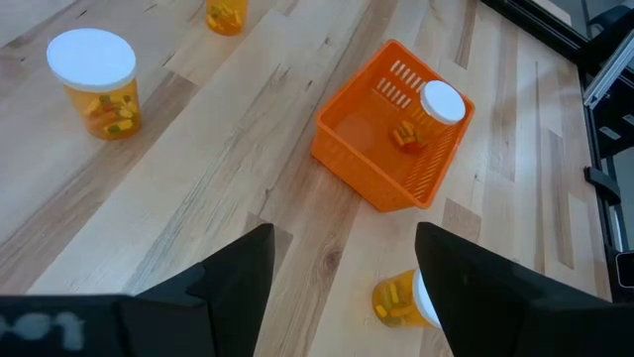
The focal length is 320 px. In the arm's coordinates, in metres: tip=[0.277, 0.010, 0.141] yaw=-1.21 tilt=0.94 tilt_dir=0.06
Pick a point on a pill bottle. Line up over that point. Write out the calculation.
Pill bottle: pixel (91, 58)
Spot straight below the gripper: (256, 307)
Gap right in the image ≈ -0.127 m
Gap up in the image ≈ 0.122 m
Image right, in the arm's axes = (cos(yaw), sin(yaw)) = (cos(-1.21), sin(-1.21)) = (0.353, -0.936)
Image up, in the arm's axes = (-sin(yaw), cos(yaw)) = (0.936, 0.353)
Move = gap right * image right + gap up * image up = -0.127 * (0.353, -0.936) + 0.122 * (0.936, 0.353) = (0.069, 0.162) m
Goal = tip + move = (0.277, 0.010) + (0.069, 0.162) = (0.346, 0.172) m
Length of the move = sqrt(0.069^2 + 0.162^2) = 0.176 m
Lined up before moving (within 0.02 m)? 0.176 >= 0.02, so no
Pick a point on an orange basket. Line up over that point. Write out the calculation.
Orange basket: pixel (364, 128)
Spot straight below the gripper: (256, 307)
Gap right in the image ≈ 0.093 m
Gap up in the image ≈ 0.179 m
Image right, in the arm's axes = (cos(yaw), sin(yaw)) = (cos(-1.21), sin(-1.21)) = (0.353, -0.936)
Image up, in the arm's axes = (-sin(yaw), cos(yaw)) = (0.936, 0.353)
Move = gap right * image right + gap up * image up = 0.093 * (0.353, -0.936) + 0.179 * (0.936, 0.353) = (0.200, -0.024) m
Goal = tip + move = (0.277, 0.010) + (0.200, -0.024) = (0.477, -0.014) m
Length of the move = sqrt(0.200^2 + (-0.024)^2) = 0.201 m
Lined up before moving (within 0.02 m)? 0.201 >= 0.02, so no
